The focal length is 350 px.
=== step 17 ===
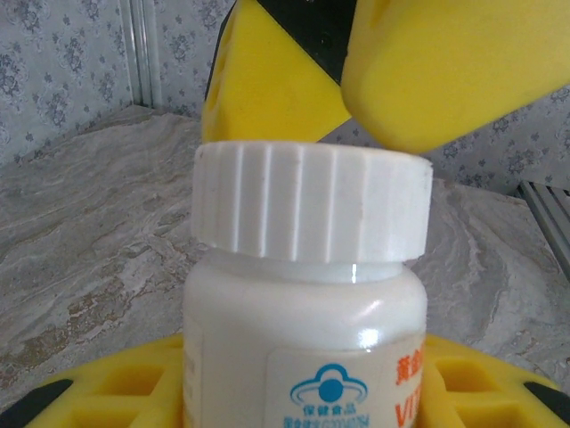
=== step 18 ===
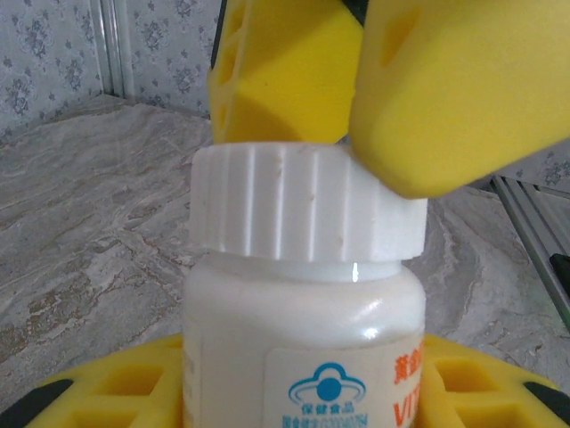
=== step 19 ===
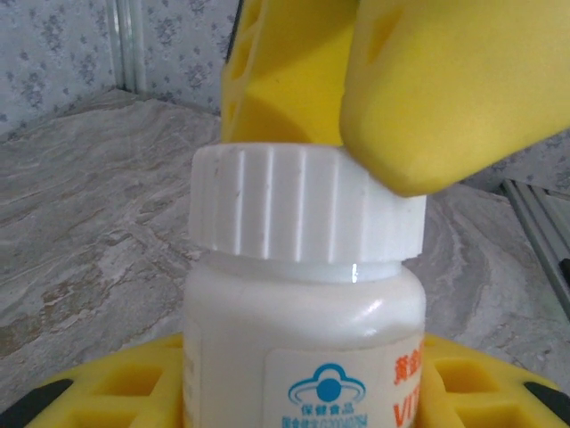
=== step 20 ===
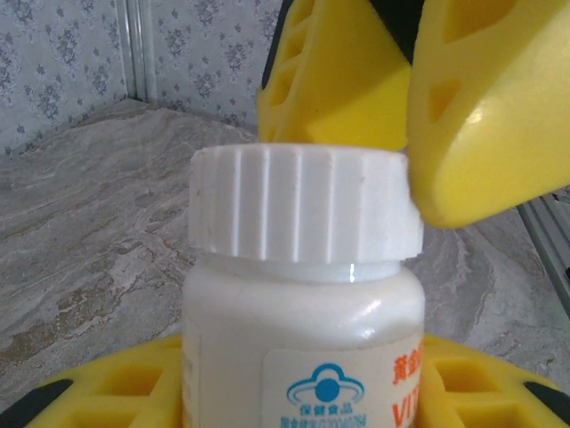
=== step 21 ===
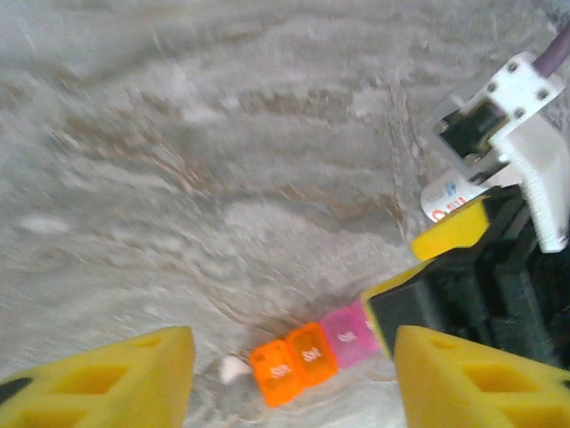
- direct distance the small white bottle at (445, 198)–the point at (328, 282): 132 mm
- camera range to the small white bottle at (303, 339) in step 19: 46 mm
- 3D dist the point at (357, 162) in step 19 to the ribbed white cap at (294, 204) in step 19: 10 mm
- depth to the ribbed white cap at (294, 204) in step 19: 46 mm
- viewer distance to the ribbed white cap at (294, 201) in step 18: 45 mm
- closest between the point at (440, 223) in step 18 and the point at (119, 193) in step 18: The point at (119, 193) in step 18
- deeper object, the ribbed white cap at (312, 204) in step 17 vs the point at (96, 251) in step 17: The point at (96, 251) in step 17
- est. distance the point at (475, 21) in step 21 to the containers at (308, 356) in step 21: 475 mm
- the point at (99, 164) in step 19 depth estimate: 440 mm
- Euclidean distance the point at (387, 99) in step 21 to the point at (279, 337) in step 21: 272 mm
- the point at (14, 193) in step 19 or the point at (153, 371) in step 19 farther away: The point at (14, 193) in step 19
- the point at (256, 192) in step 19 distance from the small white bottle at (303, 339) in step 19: 20 mm
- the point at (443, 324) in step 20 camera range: 356 mm
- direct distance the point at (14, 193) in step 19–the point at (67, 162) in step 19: 74 mm
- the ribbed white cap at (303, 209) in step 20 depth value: 46 mm
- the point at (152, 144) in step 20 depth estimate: 530 mm
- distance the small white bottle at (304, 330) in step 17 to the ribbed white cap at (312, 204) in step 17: 16 mm
